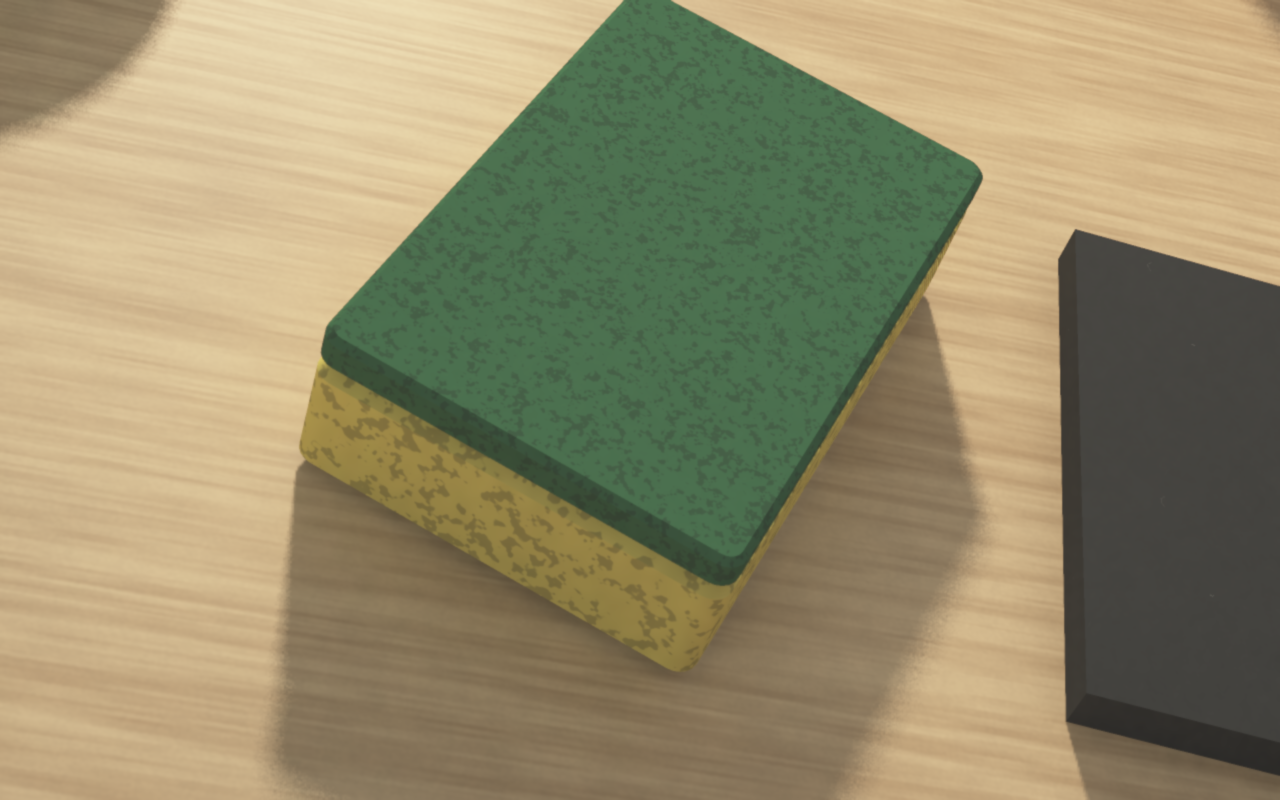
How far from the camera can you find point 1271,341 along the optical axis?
37.0cm

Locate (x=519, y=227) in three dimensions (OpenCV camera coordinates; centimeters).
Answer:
(-1.7, -2.4, 31.4)

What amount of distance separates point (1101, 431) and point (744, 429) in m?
0.073

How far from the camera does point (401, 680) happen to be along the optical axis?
0.961 feet

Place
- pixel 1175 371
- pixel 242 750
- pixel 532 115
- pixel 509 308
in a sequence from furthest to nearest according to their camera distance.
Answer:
1. pixel 1175 371
2. pixel 532 115
3. pixel 509 308
4. pixel 242 750

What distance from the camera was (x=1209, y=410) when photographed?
1.165 ft

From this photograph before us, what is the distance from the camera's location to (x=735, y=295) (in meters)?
0.316

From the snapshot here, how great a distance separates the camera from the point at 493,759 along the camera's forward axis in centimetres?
28.9

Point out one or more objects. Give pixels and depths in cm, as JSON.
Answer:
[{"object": "sponge", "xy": [638, 324], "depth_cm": 30.7}]

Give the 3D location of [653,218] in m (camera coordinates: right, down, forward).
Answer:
(0.002, -0.026, 0.322)

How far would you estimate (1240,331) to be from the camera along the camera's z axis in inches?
14.54

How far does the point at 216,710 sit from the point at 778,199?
0.365 feet

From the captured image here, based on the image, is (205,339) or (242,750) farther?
(205,339)

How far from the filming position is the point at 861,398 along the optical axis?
0.348m

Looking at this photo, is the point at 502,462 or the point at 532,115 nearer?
the point at 502,462

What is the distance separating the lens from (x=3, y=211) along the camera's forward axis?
1.074 feet

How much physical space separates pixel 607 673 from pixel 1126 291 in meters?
0.120

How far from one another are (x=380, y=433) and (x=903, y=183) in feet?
0.305
